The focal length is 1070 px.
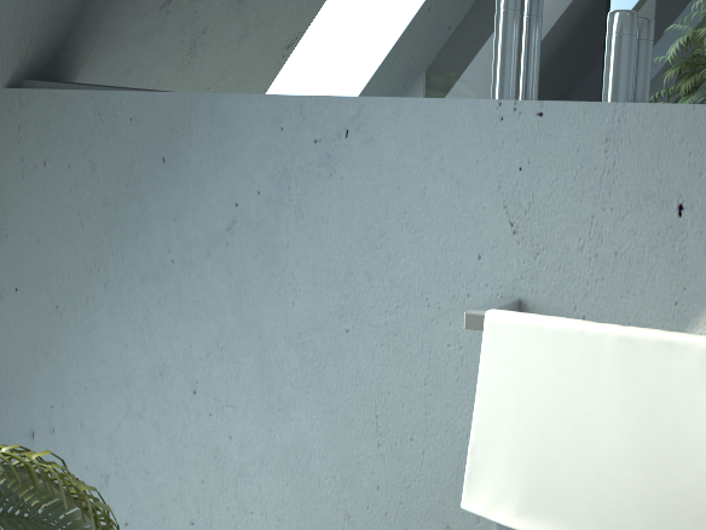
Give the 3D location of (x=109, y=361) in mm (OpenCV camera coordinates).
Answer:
(-570, 225, 2487)

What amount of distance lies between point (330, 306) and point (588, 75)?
0.67 meters

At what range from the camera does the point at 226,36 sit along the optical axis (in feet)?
7.79

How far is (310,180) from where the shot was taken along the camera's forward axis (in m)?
2.18

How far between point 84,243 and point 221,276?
0.39 m

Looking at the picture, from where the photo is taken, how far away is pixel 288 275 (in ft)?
7.32

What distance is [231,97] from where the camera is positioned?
225 centimetres

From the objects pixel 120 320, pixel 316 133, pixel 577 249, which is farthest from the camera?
pixel 120 320

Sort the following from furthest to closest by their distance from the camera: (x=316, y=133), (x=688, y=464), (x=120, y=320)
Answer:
1. (x=120, y=320)
2. (x=316, y=133)
3. (x=688, y=464)

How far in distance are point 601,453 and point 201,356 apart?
959 millimetres

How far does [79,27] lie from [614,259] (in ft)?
4.66

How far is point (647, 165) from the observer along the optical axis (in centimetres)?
187

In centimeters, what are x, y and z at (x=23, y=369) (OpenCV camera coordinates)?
(-82, 26, 262)

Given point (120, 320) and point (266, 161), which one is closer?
point (266, 161)

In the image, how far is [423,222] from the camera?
6.80 ft

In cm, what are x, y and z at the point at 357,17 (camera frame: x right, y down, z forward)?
(1, -51, 222)

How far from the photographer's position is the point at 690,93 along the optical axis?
1.94 meters

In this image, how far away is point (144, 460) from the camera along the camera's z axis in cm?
247

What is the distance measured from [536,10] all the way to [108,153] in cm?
100

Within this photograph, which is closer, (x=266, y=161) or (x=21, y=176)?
(x=266, y=161)

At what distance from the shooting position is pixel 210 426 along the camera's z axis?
2.37 metres

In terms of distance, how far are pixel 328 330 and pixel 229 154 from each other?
1.42 feet

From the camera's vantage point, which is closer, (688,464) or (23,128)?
(688,464)
